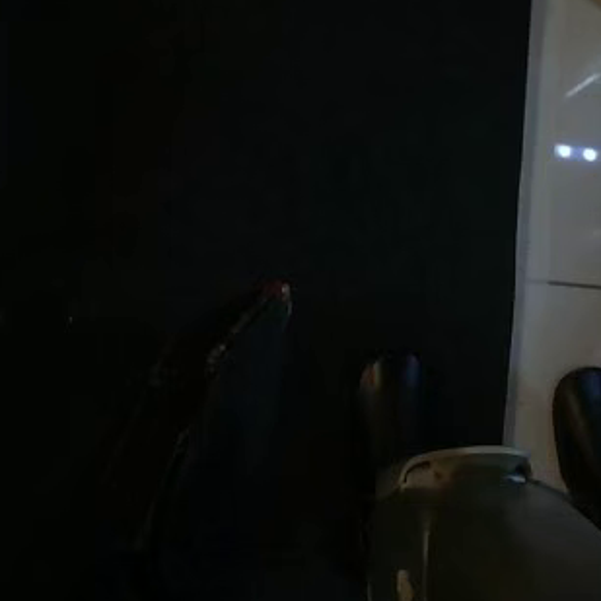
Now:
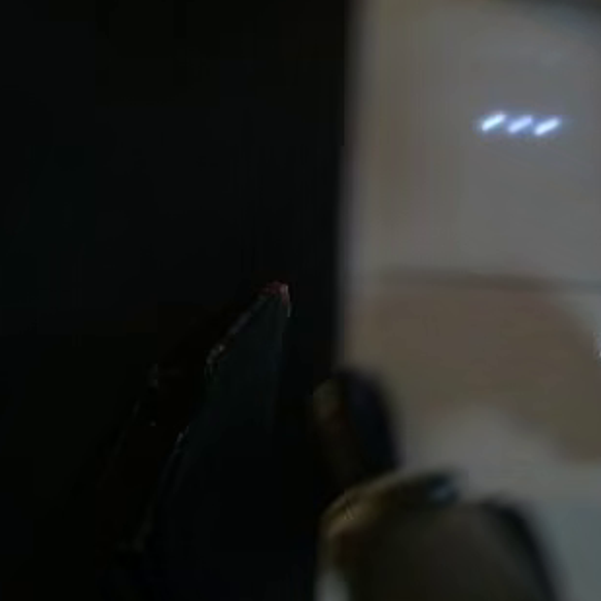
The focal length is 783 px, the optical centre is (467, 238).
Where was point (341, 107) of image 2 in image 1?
[513, 123]
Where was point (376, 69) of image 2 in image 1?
[544, 89]
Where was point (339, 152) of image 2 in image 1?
[511, 164]
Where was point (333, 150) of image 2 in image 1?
[506, 162]
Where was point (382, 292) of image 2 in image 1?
[545, 296]
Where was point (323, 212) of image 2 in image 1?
[496, 219]
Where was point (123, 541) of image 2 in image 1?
on the gripper
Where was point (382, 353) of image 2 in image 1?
[543, 352]
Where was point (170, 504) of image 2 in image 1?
on the gripper
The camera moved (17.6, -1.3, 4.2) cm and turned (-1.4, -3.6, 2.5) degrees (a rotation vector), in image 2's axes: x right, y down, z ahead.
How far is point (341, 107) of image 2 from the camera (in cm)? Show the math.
Match in image 1: (513, 123)
Lens distortion: small
Corrected for the turn = (513, 123) rotated by (1.4, 3.6, -2.5) degrees = (557, 100)
Parallax in x = 557 - 341 = 216 px
Pixels from centre = 557 - 467 = 90 px
Depth = (focal length * move right - pixels from centre * move ahead) / parallax = (783 * 17.6 - 90 * 4.2) / 216 = (13780.8 - 378) / 216 = 13402.8 / 216 = 62.0 cm
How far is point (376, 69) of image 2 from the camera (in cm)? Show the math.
Match in image 1: (544, 89)
Lens distortion: small
Corrected for the turn = (544, 89) rotated by (1.4, 3.6, -2.5) degrees = (587, 63)
Parallax in x = 587 - 376 = 211 px
Pixels from centre = 587 - 467 = 120 px
Depth = (focal length * move right - pixels from centre * move ahead) / parallax = (783 * 17.6 - 120 * 4.2) / 211 = (13780.8 - 504) / 211 = 13276.8 / 211 = 62.9 cm
